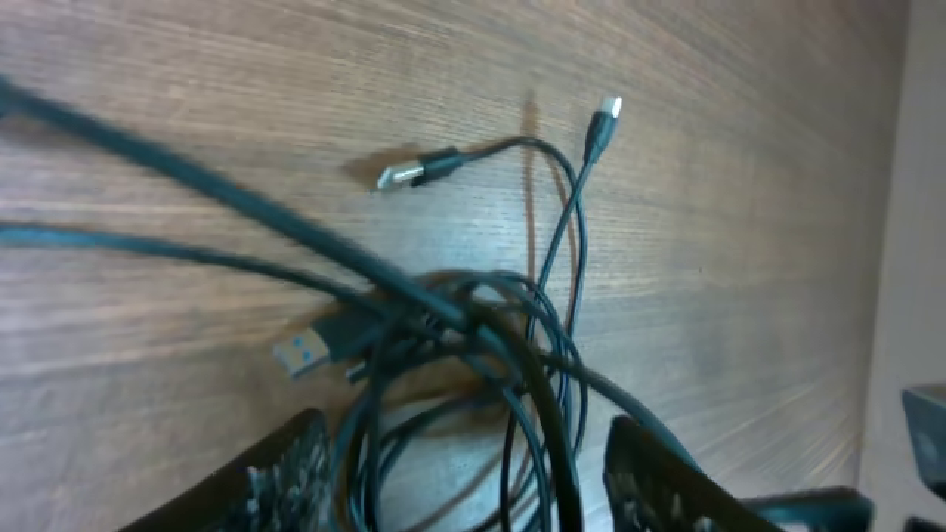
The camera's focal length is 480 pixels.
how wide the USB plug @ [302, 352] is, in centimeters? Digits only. 1.6
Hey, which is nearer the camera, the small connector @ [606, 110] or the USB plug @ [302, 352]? USB plug
